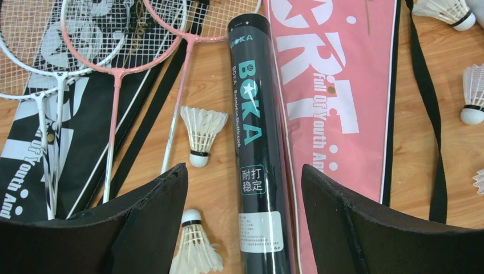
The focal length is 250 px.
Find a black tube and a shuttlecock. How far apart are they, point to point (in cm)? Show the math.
Black tube: at (264, 220), depth ≈ 28.3 cm
Shuttlecock: at (204, 121), depth ≈ 32.7 cm
Offset across the image ≈ 14.0 cm
Depth offset = 32.7 − 28.3 = 4.4 cm
Total distance = √(offset across the image² + depth offset²) = √(14.0² + 4.4²) = 14.7 cm
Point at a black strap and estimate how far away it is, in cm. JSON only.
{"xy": [438, 214], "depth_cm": 32.9}
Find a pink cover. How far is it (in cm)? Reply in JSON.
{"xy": [333, 36], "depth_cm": 39.1}
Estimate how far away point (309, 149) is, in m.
0.34
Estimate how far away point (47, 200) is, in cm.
33.1
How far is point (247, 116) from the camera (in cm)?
31.4
